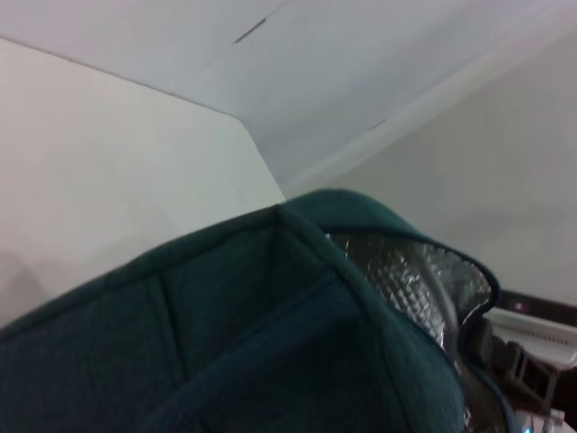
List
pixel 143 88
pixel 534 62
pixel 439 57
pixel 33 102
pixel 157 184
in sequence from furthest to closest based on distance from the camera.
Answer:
pixel 534 62 > pixel 439 57 > pixel 143 88 > pixel 157 184 > pixel 33 102

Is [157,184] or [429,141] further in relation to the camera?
[429,141]

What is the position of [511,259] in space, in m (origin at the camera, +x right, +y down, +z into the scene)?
(0.573, 0.111, 1.463)

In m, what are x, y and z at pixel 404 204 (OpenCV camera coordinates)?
(0.309, -0.033, 1.506)

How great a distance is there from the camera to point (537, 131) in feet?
4.629

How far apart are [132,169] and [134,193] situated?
0.098 feet

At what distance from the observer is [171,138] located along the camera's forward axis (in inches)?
23.72

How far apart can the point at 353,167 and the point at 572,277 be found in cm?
61.9

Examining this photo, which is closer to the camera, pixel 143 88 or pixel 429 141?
pixel 143 88

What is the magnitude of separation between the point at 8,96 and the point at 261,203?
0.375 meters

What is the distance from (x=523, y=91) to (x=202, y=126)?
39.42 inches

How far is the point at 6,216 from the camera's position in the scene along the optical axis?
1.110ft

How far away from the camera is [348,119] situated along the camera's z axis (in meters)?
1.104

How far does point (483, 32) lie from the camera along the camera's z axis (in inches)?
39.90

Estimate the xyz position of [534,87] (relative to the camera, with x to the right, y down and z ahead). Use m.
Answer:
(0.602, -0.316, 1.399)

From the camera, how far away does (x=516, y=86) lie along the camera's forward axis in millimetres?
1408

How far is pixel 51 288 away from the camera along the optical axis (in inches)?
13.30

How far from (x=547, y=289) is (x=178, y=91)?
117.2 cm

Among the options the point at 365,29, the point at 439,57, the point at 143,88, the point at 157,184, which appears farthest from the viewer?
the point at 439,57

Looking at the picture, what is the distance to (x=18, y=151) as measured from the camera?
0.381 meters

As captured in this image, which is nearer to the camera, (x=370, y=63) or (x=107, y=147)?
(x=107, y=147)

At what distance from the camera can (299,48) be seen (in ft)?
2.328

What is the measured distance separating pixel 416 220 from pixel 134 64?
1.073 m
